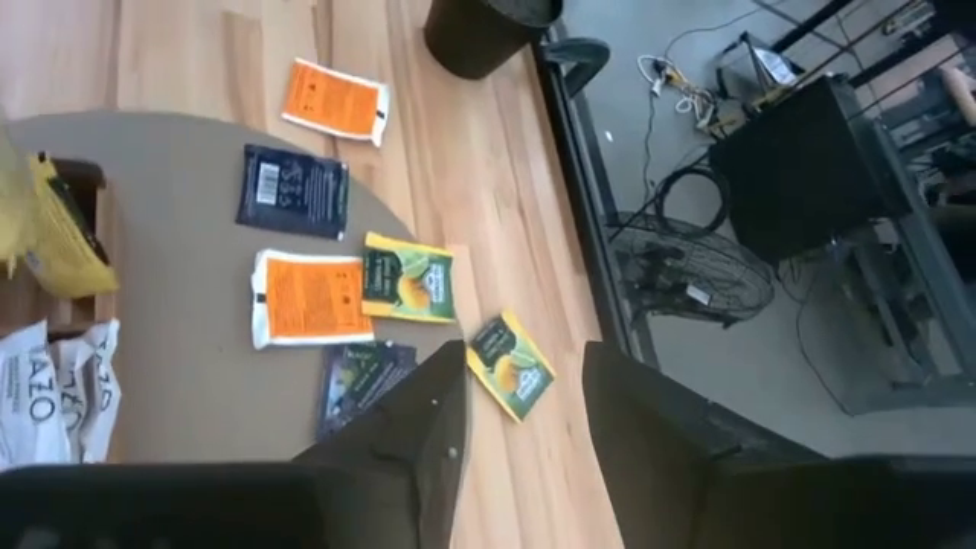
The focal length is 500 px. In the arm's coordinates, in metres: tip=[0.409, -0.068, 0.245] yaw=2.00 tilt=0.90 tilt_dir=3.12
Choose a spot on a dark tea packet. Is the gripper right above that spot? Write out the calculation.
Dark tea packet: at (296, 183)
Spot straight below the gripper: (306, 450)
Gap right in the picture ~ -0.035 m
Gap up in the picture ~ 0.184 m
Picture right, in the arm's axes = (cos(yaw), sin(yaw)) = (cos(2.00), sin(2.00)) = (-0.416, 0.909)
Picture up, in the arm's axes = (-sin(yaw), cos(yaw)) = (-0.909, -0.416)
Move = gap right * picture right + gap up * picture up = -0.035 * (-0.416, 0.909) + 0.184 * (-0.909, -0.416) = (-0.153, -0.108) m
Goal = tip + move = (0.409, -0.068) + (-0.153, -0.108) = (0.256, -0.176) m
Length of the move = sqrt((-0.153)**2 + (-0.108)**2) = 0.187 m
Lined up (within 0.02 m)? 0.187 >= 0.02, so no
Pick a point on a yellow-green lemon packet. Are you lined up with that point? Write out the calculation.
Yellow-green lemon packet: at (510, 366)
Spot straight below the gripper: (306, 450)
Gap right in the picture ~ 0.153 m
Gap up in the picture ~ 0.072 m
Picture right, in the arm's axes = (cos(yaw), sin(yaw)) = (cos(2.00), sin(2.00)) = (-0.416, 0.909)
Picture up, in the arm's axes = (-sin(yaw), cos(yaw)) = (-0.909, -0.416)
Move = gap right * picture right + gap up * picture up = 0.153 * (-0.416, 0.909) + 0.072 * (-0.909, -0.416) = (-0.129, 0.109) m
Goal = tip + move = (0.409, -0.068) + (-0.129, 0.109) = (0.280, 0.041) m
Length of the move = sqrt((-0.129)**2 + 0.109**2) = 0.169 m
Lined up (within 0.02 m)? 0.169 >= 0.02, so no
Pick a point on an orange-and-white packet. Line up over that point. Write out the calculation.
Orange-and-white packet: at (337, 101)
Spot straight below the gripper: (306, 450)
Gap right in the picture ~ -0.016 m (as if seen from straight overhead; perspective puts the point's pixel right of the landing spot)
Gap up in the picture ~ 0.272 m
Picture right, in the arm's axes = (cos(yaw), sin(yaw)) = (cos(2.00), sin(2.00)) = (-0.416, 0.909)
Picture up, in the arm's axes = (-sin(yaw), cos(yaw)) = (-0.909, -0.416)
Move = gap right * picture right + gap up * picture up = -0.016 * (-0.416, 0.909) + 0.272 * (-0.909, -0.416) = (-0.241, -0.128) m
Goal = tip + move = (0.409, -0.068) + (-0.241, -0.128) = (0.168, -0.196) m
Length of the move = sqrt((-0.241)**2 + (-0.128)**2) = 0.273 m
Already lined up (within 0.02 m)? 0.273 >= 0.02, so no
